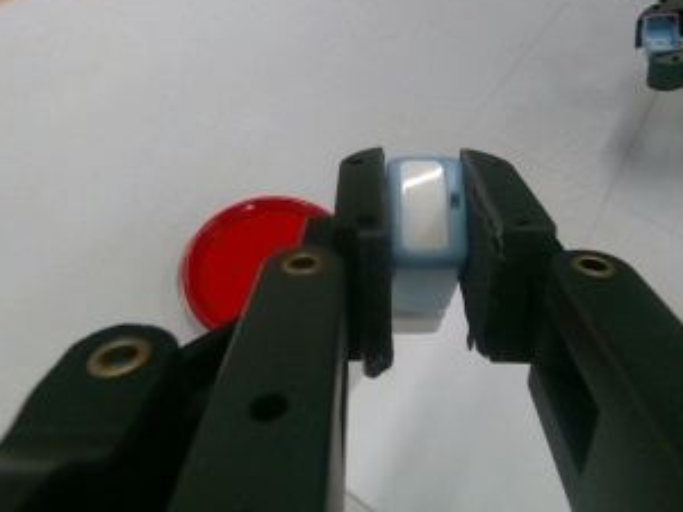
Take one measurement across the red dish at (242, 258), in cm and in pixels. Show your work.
True span: about 6.7 cm
Edge pixels: (188, 307), (286, 196)
Span in pixels = sqrt((286 - 188)^2 + (307 - 196)^2) = 148 px
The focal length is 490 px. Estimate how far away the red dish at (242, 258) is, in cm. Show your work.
Depth = focal length * true span / span in pixels = 490 * 6.7 / 148 = 22.2 cm
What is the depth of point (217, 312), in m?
0.20
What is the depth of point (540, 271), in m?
0.09
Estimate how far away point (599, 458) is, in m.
0.06
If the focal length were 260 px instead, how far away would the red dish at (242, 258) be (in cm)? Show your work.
Depth = focal length * true span / span in pixels = 260 * 6.7 / 148 = 11.8 cm
